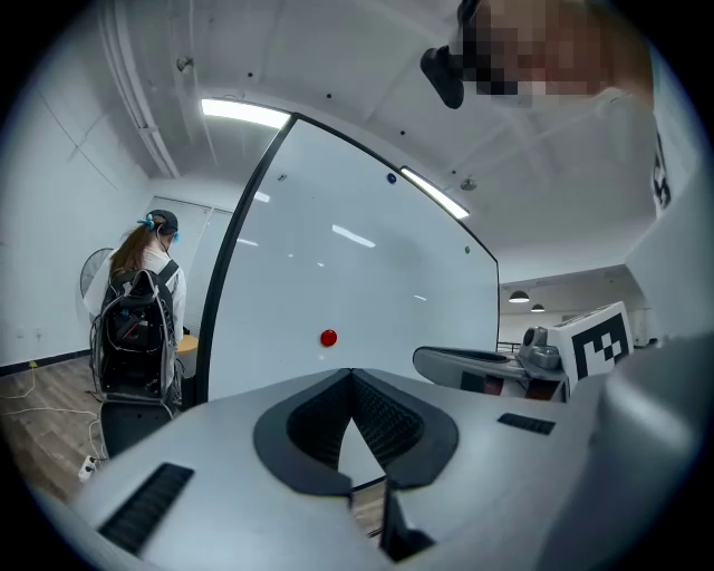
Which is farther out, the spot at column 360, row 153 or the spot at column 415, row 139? spot at column 415, row 139
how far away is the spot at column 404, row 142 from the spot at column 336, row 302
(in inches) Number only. 101.6
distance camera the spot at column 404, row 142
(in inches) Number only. 71.3
